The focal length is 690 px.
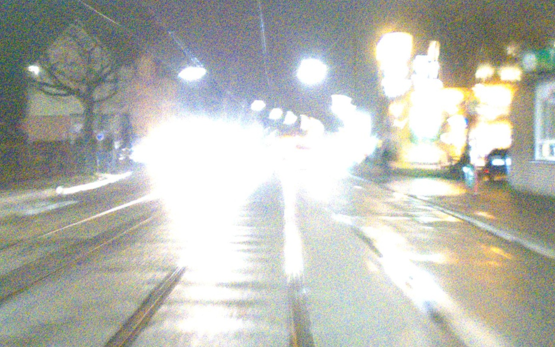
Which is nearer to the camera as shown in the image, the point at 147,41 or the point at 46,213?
the point at 46,213

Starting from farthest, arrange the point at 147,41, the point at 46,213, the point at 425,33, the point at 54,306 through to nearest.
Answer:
the point at 147,41 → the point at 425,33 → the point at 46,213 → the point at 54,306

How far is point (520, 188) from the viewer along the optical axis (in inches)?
890

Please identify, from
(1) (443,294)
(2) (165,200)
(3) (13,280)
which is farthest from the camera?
(2) (165,200)

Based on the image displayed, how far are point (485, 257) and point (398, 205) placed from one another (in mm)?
9024

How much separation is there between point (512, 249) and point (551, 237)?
851 mm

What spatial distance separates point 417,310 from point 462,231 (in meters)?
7.25

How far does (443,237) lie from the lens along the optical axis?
41.0 feet

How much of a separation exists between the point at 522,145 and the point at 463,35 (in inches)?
502

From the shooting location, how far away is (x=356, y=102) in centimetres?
6073

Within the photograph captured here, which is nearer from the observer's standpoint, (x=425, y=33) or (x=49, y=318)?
(x=49, y=318)

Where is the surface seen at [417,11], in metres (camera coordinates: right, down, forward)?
(7.37, -8.15, 35.99)

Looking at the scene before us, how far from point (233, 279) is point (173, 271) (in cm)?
95

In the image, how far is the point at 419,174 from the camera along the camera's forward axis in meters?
36.7

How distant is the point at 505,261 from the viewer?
32.5 ft

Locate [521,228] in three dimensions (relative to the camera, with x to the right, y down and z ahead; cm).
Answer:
(453, 99, 1275)

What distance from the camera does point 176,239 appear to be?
39.6ft

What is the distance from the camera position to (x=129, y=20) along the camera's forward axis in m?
31.8

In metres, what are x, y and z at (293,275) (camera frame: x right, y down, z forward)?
(0.20, 1.20, 8.61)

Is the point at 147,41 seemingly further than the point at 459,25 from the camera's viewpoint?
Yes

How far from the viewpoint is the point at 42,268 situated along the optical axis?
9403 millimetres

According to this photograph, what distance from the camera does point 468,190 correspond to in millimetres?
22639

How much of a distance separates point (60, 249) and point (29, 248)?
659mm
